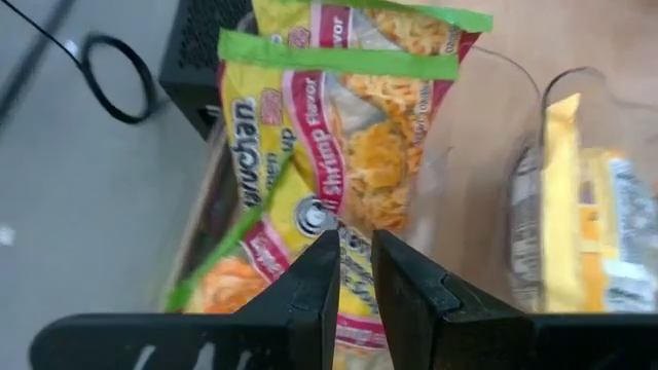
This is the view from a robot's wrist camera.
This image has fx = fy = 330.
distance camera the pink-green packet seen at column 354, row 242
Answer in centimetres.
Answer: Approximately 18.8 centimetres
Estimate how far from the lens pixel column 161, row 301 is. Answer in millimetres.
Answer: Approximately 219 millimetres
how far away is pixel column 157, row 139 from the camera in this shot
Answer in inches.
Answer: Approximately 45.7 inches
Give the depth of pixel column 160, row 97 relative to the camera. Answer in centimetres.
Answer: Approximately 120.8 centimetres
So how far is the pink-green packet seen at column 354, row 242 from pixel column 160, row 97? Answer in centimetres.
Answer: Approximately 125.6 centimetres
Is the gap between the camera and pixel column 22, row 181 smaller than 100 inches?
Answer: Yep
